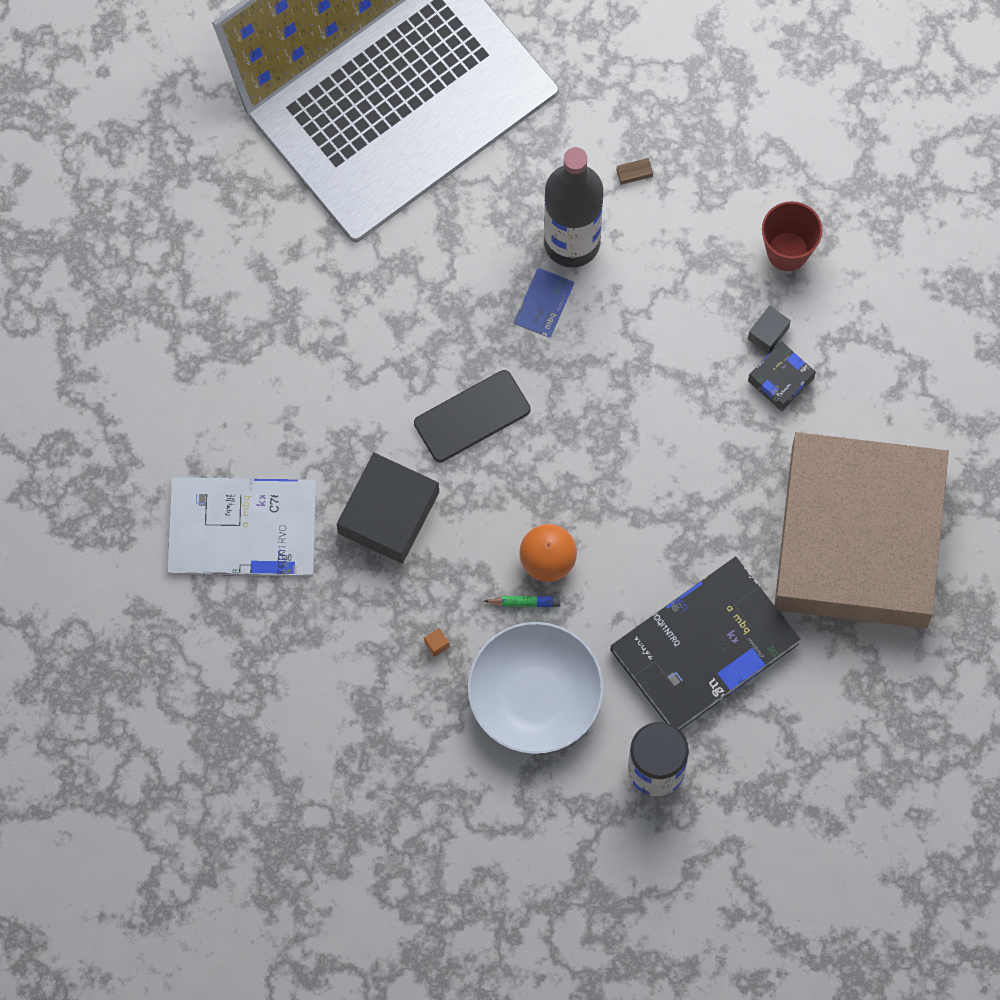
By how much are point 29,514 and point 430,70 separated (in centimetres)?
81.2

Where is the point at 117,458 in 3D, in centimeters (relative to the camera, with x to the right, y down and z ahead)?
(-50.4, -5.5, 506.3)

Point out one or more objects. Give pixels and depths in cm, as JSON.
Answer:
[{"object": "marker", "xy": [526, 601], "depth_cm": 499.2}, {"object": "book", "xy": [705, 644], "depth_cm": 496.1}]

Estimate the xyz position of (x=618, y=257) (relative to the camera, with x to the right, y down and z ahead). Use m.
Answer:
(0.158, -0.324, 5.140)

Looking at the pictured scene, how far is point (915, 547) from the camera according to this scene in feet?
16.245

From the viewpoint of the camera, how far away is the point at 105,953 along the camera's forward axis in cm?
487.8

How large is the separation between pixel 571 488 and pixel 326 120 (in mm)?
610

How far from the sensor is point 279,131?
203.96 inches

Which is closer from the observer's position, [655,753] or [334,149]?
[655,753]

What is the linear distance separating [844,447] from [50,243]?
1096 mm

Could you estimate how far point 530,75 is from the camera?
5.202 metres

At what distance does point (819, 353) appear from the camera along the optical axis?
510.1 centimetres

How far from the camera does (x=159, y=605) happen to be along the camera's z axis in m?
5.007

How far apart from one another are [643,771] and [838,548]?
0.397 meters

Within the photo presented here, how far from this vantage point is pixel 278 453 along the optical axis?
199.39 inches

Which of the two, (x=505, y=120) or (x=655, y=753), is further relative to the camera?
(x=505, y=120)

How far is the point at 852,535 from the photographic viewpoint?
4956 mm
